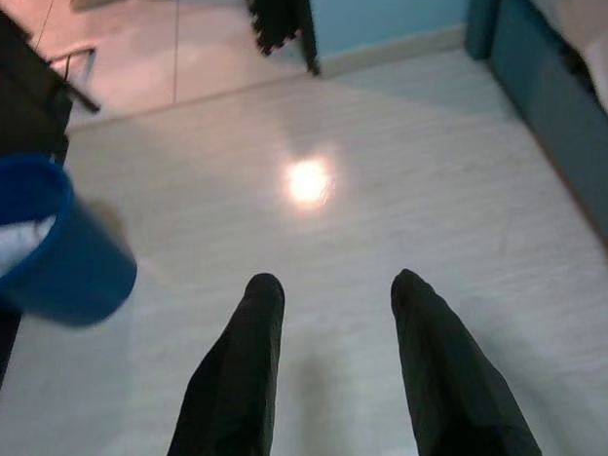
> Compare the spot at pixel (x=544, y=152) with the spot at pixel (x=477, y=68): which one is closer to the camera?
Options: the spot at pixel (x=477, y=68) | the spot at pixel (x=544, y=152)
the spot at pixel (x=544, y=152)
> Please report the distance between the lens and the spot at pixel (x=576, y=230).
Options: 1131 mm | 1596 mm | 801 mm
801 mm
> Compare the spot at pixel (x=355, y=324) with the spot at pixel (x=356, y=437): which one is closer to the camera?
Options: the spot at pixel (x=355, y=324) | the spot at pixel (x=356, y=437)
the spot at pixel (x=356, y=437)
